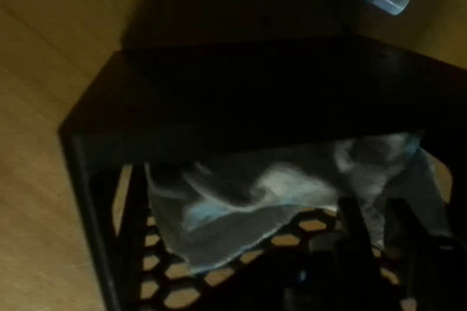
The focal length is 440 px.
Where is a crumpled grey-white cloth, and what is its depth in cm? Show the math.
Position in the image: (281, 186)
Edges: (156, 220), (437, 185)
Apparent size = √((437 - 156)² + (220 - 185)²) = 283 px
Real size ≈ 11.0 cm
Depth = focal length × real size / apparent size = 440 × 11.0 / 283 = 17.1 cm
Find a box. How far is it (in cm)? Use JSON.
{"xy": [302, 90], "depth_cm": 13.9}
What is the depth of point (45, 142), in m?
0.236
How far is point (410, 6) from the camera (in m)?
0.256
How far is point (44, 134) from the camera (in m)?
0.234
